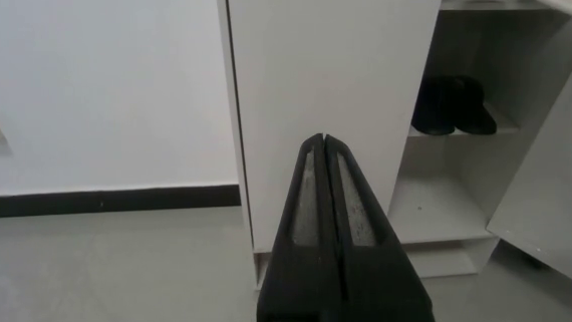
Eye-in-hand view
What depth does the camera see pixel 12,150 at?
67.5 cm
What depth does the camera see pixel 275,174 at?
43.8 cm
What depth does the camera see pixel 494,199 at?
58.1 cm
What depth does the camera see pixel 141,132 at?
66.7 cm
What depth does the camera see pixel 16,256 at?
70.4 cm
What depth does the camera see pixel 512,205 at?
53.3 cm
